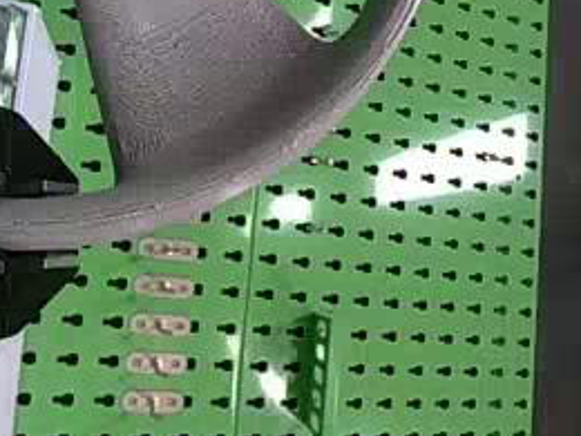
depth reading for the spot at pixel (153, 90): 0.16 m
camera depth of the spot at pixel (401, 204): 0.77 m
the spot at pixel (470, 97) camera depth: 0.80 m
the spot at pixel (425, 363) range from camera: 0.74 m
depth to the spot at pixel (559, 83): 0.94 m
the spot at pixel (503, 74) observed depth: 0.83 m
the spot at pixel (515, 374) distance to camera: 0.79 m
